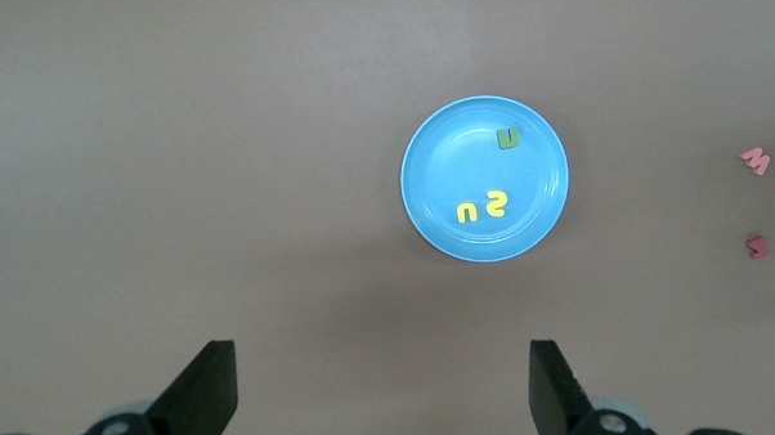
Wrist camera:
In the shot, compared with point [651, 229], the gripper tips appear lower.
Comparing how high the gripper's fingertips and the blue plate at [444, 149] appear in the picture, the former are lower.
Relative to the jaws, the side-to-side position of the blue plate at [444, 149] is 4.4 centimeters right.
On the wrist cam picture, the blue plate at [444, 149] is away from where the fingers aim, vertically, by 3.9 centimeters up.
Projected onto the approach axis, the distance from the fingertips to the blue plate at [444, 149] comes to 44.3 centimeters.
